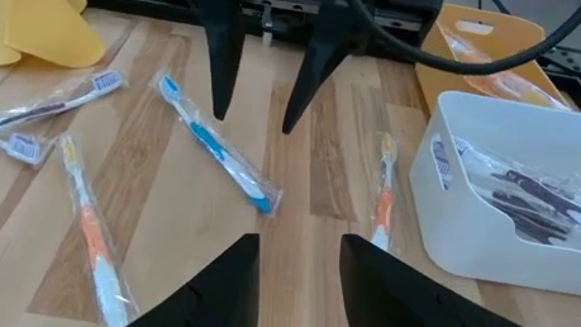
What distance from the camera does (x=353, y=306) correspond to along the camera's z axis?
0.094 m

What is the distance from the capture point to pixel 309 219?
0.335 meters

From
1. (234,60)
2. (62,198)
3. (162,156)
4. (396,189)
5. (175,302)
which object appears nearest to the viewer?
(175,302)

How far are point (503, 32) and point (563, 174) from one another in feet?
0.725

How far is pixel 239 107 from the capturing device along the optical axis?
425 millimetres

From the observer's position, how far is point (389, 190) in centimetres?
37.2

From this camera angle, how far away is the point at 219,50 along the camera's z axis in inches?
9.85

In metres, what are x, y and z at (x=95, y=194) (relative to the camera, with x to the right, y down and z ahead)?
(-0.152, 0.024, 0.310)

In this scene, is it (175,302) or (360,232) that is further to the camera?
(360,232)

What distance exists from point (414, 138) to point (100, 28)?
38.6 cm

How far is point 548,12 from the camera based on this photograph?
3526 mm

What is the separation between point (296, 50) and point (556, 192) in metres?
0.329

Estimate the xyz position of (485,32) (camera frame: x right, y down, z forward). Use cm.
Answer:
(24.2, -16.3, 53.6)

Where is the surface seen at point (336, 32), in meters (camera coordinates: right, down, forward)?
(0.025, -0.074, 0.239)

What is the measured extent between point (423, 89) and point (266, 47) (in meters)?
0.198

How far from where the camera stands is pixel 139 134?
0.368 m

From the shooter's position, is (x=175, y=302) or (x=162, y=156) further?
(x=162, y=156)

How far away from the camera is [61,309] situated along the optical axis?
0.792ft

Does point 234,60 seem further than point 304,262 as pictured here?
No

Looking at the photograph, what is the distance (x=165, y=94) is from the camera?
1.321ft

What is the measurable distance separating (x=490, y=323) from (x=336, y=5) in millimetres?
205

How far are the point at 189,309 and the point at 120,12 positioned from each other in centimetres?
54.7

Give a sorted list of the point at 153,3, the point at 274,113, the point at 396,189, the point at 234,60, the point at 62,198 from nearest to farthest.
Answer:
the point at 234,60
the point at 62,198
the point at 396,189
the point at 274,113
the point at 153,3
